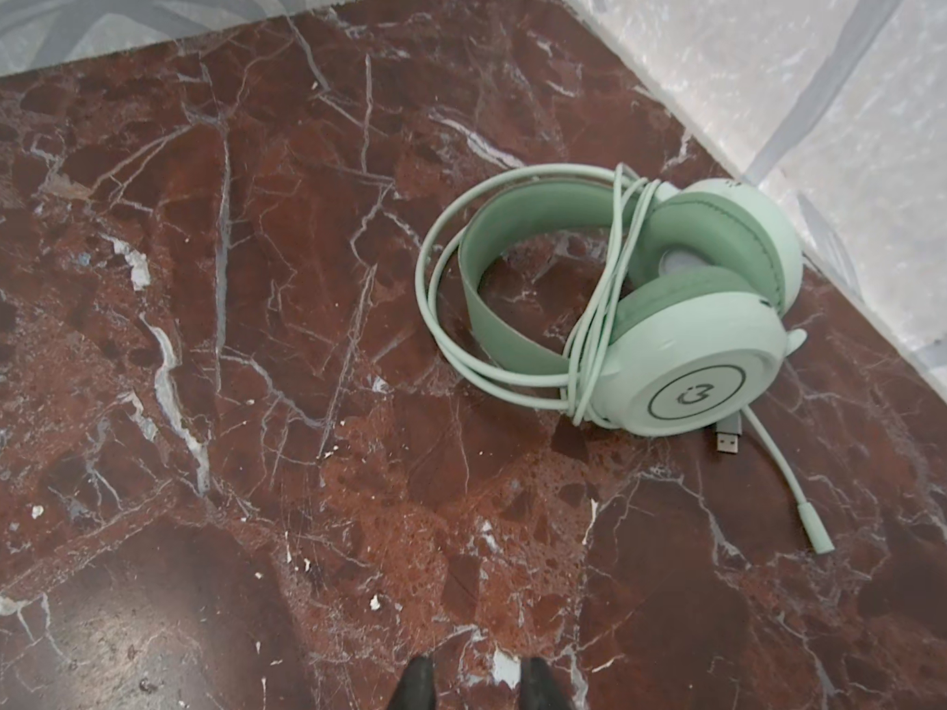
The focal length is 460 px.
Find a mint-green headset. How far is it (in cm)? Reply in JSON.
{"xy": [668, 357], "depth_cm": 22.7}
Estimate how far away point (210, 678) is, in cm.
23.1
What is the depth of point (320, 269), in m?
0.330
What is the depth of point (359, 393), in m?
0.297
